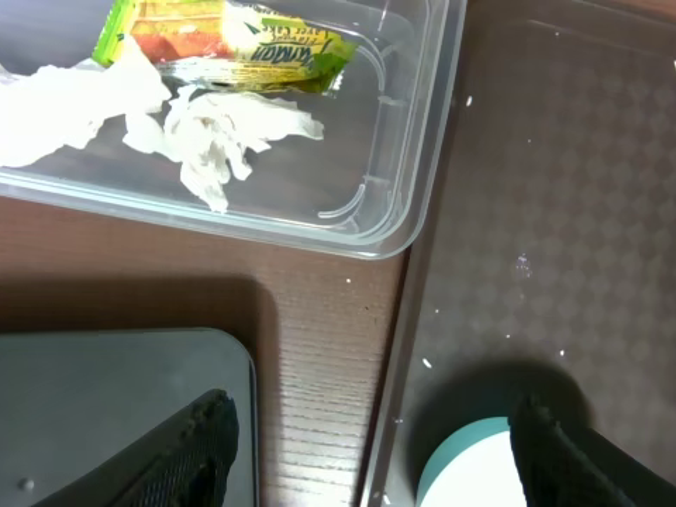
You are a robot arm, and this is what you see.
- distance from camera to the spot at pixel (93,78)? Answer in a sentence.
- The picture puts the spot at pixel (93,78) at a depth of 22.9cm.
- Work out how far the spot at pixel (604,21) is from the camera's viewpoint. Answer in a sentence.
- The spot at pixel (604,21) lies at roughly 26.7cm from the camera.
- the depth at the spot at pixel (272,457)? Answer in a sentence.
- The spot at pixel (272,457) lies at roughly 27.2cm from the camera.
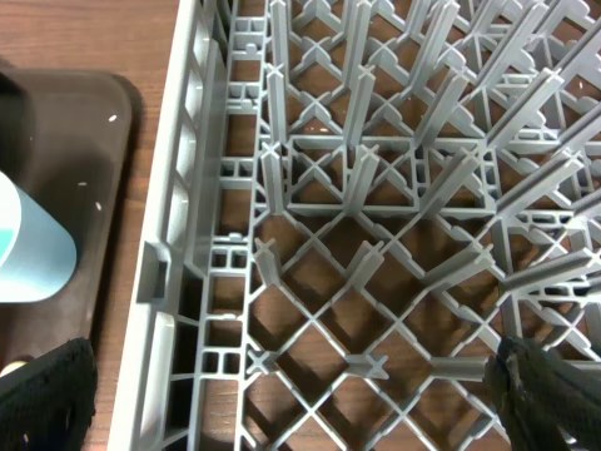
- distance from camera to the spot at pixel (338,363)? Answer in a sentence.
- The picture puts the spot at pixel (338,363) at a depth of 26.9cm.
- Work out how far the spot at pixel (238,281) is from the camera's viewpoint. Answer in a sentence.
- The spot at pixel (238,281) lies at roughly 28.3cm from the camera.
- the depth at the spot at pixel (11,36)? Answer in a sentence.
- The spot at pixel (11,36) lies at roughly 35.4cm from the camera.
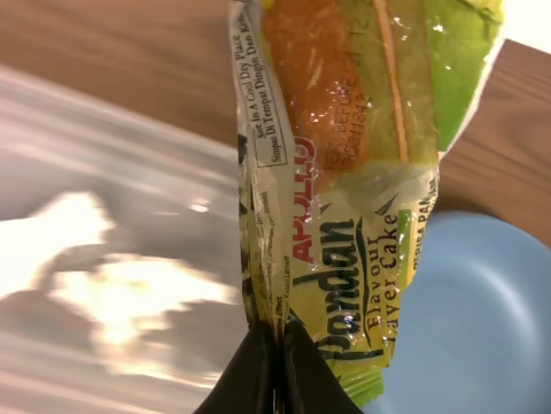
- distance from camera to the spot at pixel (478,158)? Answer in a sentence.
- The picture puts the spot at pixel (478,158) at a depth of 33.9cm.
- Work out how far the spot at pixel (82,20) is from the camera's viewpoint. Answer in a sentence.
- The spot at pixel (82,20) lies at roughly 29.0cm from the camera.
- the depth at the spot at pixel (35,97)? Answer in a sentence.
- The spot at pixel (35,97) lies at roughly 26.6cm from the camera.
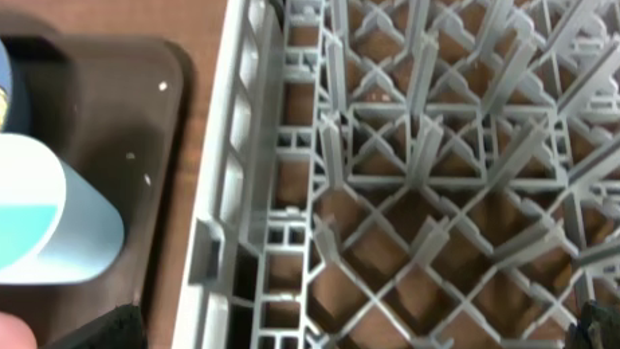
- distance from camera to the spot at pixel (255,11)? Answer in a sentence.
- The picture puts the spot at pixel (255,11) at a depth of 28.3cm.
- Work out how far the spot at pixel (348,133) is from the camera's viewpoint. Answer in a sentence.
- The spot at pixel (348,133) lies at roughly 30.2cm from the camera.
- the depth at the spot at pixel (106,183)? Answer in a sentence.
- The spot at pixel (106,183) lies at roughly 32.4cm from the camera.
